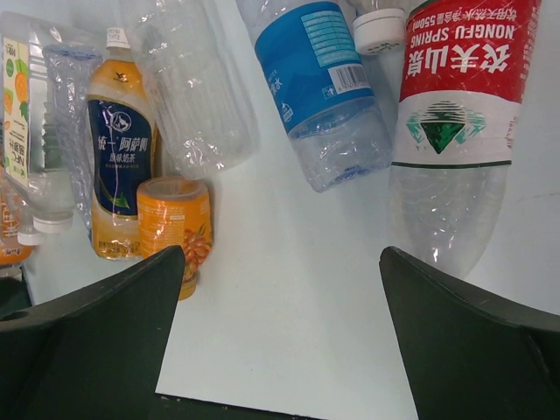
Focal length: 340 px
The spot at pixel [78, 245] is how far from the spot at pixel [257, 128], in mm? 337 mm
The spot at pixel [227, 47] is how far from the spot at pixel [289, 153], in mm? 110 mm
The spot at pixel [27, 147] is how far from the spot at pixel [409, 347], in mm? 390 mm
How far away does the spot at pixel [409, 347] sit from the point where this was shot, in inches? 4.5 in
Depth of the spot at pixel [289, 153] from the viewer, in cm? 28.6 cm
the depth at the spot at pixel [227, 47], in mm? 298 mm
